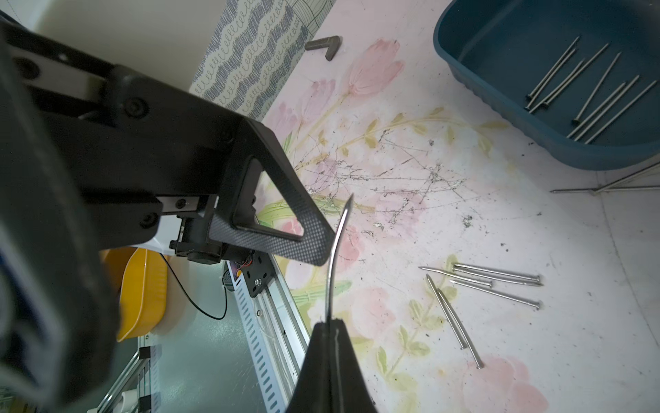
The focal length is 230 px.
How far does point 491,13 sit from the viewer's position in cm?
29.4

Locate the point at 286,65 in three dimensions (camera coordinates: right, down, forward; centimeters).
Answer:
(-10.9, -34.6, 62.9)

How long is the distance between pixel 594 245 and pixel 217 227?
30.7 centimetres

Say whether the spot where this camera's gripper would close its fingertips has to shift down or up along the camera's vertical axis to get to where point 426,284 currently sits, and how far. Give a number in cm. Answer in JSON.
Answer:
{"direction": "down", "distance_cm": 4.2}

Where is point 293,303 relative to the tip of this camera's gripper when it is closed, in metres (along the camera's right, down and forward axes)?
(-0.058, 0.111, 0.298)

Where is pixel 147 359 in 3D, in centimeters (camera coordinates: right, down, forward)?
(-50.6, 41.7, 65.3)

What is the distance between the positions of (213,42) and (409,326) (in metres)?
0.640

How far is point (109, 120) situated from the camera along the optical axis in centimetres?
9.0

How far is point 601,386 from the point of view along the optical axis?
0.181 m

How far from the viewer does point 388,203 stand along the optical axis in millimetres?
333

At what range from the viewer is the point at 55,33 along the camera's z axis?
80mm

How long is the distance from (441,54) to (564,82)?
12.7 centimetres

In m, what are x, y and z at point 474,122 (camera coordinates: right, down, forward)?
(0.186, -0.093, 0.290)

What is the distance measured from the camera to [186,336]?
1.854ft

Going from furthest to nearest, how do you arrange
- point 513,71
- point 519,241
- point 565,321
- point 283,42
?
point 283,42 > point 513,71 > point 519,241 > point 565,321

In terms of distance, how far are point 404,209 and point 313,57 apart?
428mm

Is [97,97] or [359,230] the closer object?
[97,97]

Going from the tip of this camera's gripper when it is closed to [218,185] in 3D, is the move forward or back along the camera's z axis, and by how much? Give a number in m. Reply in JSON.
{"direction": "forward", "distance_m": 0.047}

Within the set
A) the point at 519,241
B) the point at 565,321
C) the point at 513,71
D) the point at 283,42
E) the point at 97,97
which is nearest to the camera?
the point at 97,97

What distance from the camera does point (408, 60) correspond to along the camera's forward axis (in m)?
0.379

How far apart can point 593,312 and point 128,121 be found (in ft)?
1.103

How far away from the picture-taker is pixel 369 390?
284 mm

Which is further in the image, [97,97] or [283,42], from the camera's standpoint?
[283,42]

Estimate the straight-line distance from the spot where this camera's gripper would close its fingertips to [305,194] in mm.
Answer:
56

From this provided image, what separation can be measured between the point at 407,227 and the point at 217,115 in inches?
10.32

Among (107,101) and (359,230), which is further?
(359,230)

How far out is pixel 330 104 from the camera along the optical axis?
0.469m
